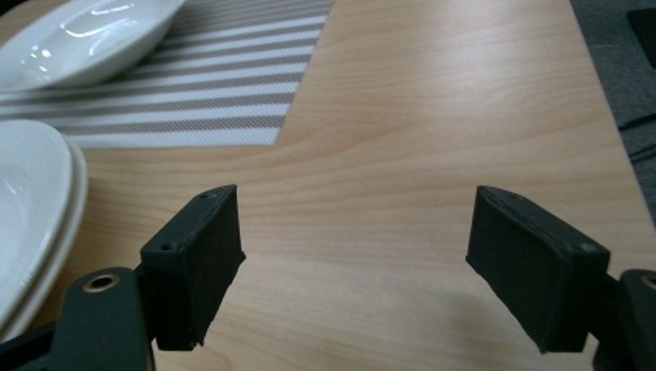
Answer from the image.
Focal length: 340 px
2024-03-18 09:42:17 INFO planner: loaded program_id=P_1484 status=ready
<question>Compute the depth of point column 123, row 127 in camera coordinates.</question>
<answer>Around 0.259 m.</answer>
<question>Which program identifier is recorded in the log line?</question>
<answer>The recorded program identifier is P_1484.</answer>
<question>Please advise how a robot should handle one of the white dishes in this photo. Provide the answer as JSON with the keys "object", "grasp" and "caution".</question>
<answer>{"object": "white dish", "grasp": "Grip the rim gently and keep the dish level while lifting.", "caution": "Avoid excessive force and set it down slowly, as it may be breakable."}</answer>
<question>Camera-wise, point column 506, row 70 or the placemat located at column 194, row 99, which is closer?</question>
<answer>Point column 506, row 70.</answer>
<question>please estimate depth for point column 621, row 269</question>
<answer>Around 0.120 m.</answer>
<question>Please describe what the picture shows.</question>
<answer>The picture shows two black gripper fingers above a wooden-looking table, with white dishes and a striped placemat on the left side.</answer>
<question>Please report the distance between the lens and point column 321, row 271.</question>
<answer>Around 0.148 m.</answer>
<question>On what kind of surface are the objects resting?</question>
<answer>The objects are on a table with a light wood-grain surface.</answer>
